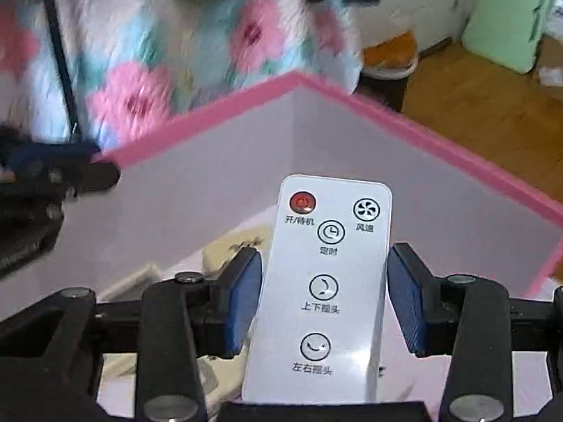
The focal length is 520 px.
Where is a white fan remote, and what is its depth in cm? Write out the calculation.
Pixel: (319, 321)
Edge pixels: (263, 287), (383, 299)
Apparent size = sqrt((383 - 263)^2 + (299 - 287)^2) = 121 px
Real size ≈ 3.0 cm
Depth = focal length * real size / apparent size = 520 * 3.0 / 121 = 12.9 cm
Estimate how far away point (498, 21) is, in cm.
236.6
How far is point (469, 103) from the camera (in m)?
2.066
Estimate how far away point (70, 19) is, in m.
0.758
